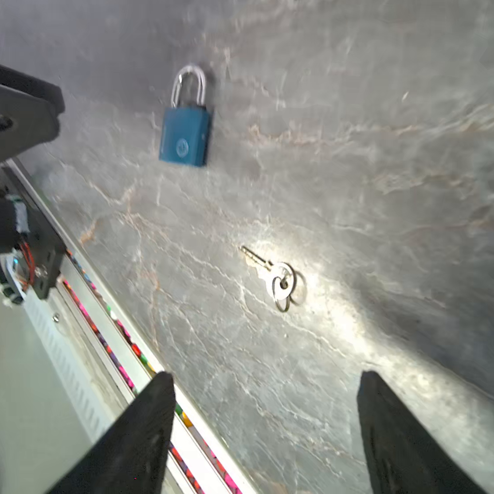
Input: The blue padlock located at (185, 137): offset from the fingertips, in the hand frame? Give it in millimetres. Format: JSON Positive means right and up and forward.
Output: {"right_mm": -50, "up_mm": 44, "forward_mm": 135}
Input: What's the sideways correction so the jaws line up with the small silver key located at (272, 270)? Give it in millimetres. Format: JSON Use signs: + is right.
Output: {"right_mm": 6}
Input: Along the gripper's pointing direction, would the small silver key located at (272, 270) lie beyond a 45 millimeters advance? Format: JSON
Output: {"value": true}
